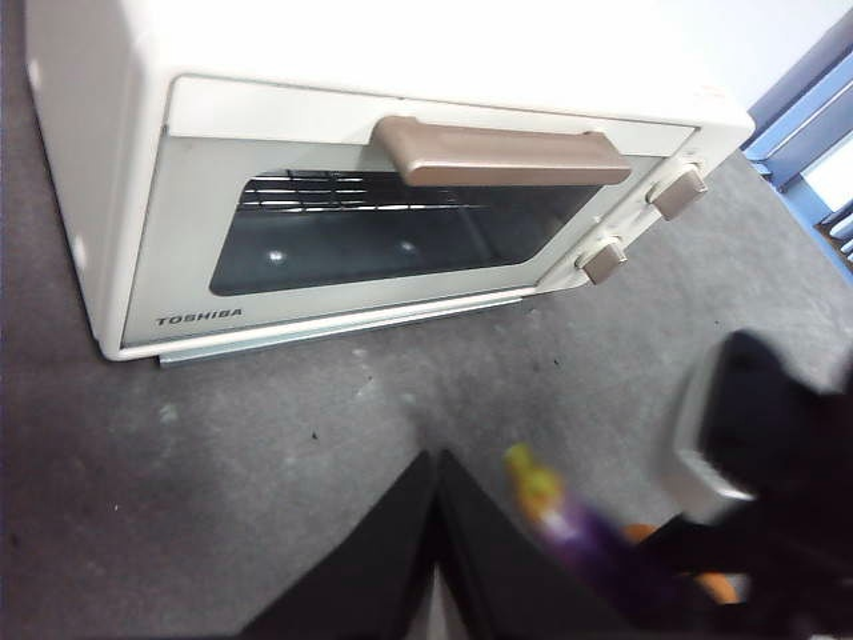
Before grasping the oven @ [133, 160], should you move the gripper right?
Answer: no
How far must the jaws travel forward to reach the level of the oven @ [133, 160] (cm)? A rough figure will do.
Answer: roughly 11cm
Vertical offset of the oven @ [133, 160] w.r.t. gripper axis, gripper frame. [cm] A rough figure will do.
Answer: 5cm up
